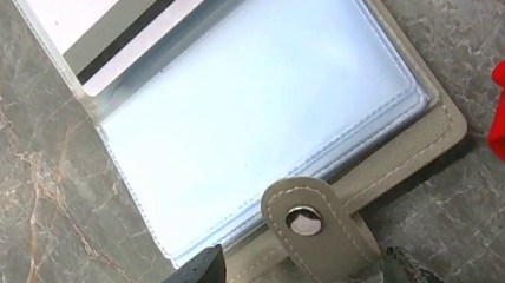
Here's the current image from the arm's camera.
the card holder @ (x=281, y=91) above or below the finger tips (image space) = above
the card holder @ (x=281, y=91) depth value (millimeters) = 151
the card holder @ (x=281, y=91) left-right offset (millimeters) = 7 left
